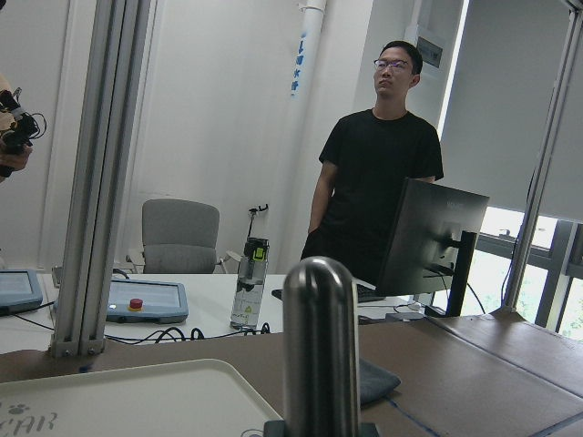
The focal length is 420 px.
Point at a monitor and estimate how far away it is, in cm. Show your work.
Position in the image: (434, 234)
Edges: (419, 293), (446, 187)
Size in pixels = √((446 - 419)² + (293 - 187)²) = 109 px
Actual size ≈ 31.5 cm
Depth = focal length · actual size / size in pixels = 420 · 31.5 / 109 = 121.4 cm
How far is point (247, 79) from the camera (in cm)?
271.4
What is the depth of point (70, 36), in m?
2.161
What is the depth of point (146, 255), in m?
2.217
